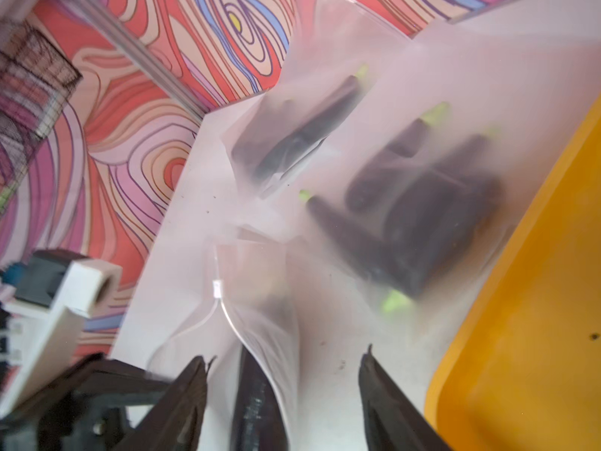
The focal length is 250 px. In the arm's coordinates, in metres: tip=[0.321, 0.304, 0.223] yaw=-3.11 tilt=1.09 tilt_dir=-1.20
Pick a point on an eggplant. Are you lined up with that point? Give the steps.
Eggplant: pixel (328, 115)
Spot straight below the gripper: (400, 377)
Offset right in the image ≈ -0.032 m
Offset up in the image ≈ 0.345 m
Image right, in the arm's axes = (cos(yaw), sin(yaw)) = (cos(-3.11), sin(-3.11)) = (-1.000, -0.032)
Image up, in the arm's axes = (-sin(yaw), cos(yaw)) = (0.032, -1.000)
Move = offset right * image right + offset up * image up = -0.032 * (-1.000, -0.032) + 0.345 * (0.032, -1.000) = (0.043, -0.344) m
Target = tip + move = (0.321, 0.304) + (0.043, -0.344) = (0.364, -0.040) m
Length of the move = sqrt(0.043^2 + (-0.344)^2) = 0.347 m
Lined up (within 0.02 m)? 0.347 >= 0.02, so no
